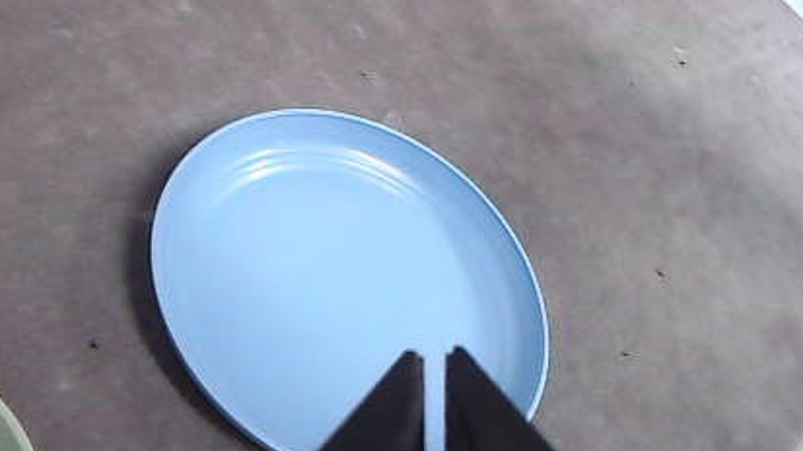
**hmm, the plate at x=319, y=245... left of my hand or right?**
Left

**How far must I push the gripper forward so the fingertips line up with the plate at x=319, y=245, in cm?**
28.9 cm

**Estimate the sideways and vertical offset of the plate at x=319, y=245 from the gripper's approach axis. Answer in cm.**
Left by 5.9 cm; down by 11.9 cm

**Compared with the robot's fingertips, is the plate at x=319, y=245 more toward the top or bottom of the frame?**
Top

